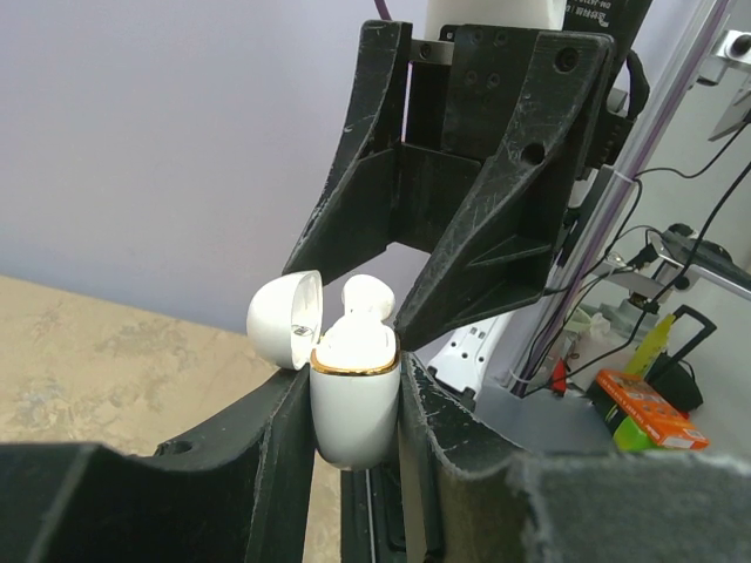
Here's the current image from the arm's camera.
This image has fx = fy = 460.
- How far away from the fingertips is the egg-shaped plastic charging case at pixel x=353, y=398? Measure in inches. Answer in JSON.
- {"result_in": 1.7}
